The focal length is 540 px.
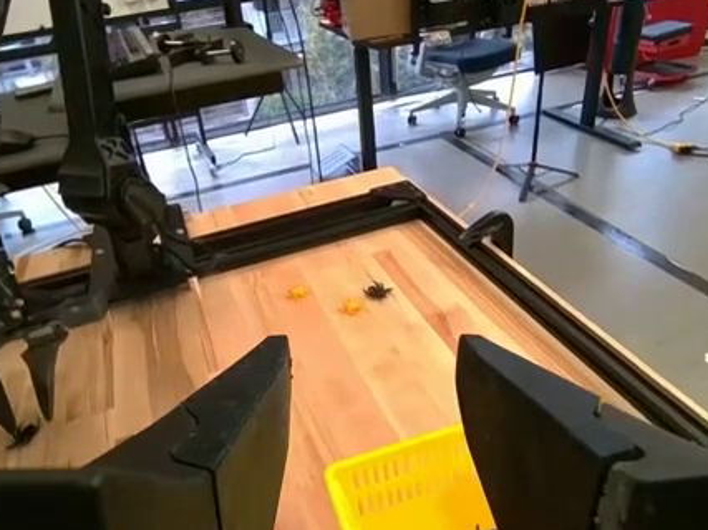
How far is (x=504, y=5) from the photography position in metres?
2.284

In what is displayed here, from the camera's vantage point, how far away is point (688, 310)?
72.35 inches

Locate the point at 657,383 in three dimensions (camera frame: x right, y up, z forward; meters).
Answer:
(0.242, -0.095, 0.437)

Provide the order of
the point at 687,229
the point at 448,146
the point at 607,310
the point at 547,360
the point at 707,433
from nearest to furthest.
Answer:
the point at 707,433 < the point at 547,360 < the point at 607,310 < the point at 687,229 < the point at 448,146

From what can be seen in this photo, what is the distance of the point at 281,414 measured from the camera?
8.9cm

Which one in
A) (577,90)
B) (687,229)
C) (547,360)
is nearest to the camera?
(547,360)

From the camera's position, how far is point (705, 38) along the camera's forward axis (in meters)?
4.185

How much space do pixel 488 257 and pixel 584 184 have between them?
231.0 centimetres

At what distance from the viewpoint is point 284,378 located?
88 mm

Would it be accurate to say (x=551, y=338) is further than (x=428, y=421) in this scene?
Yes

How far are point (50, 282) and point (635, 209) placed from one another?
2.435 metres

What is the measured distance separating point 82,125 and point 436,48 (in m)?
3.092

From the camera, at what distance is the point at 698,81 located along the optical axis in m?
3.846

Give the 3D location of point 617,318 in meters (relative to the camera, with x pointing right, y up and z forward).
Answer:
(0.881, -0.181, 1.835)

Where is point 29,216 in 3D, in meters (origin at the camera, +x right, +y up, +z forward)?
(-1.767, 0.266, 2.821)

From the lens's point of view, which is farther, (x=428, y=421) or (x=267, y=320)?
(x=267, y=320)

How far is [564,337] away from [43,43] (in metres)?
3.092

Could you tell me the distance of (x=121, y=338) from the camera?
56.8cm

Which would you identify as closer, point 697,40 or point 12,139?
point 12,139

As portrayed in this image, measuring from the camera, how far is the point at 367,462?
1.152 feet

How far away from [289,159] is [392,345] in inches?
108.57

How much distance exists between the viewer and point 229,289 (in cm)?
63.5

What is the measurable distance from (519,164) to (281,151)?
55.22 inches
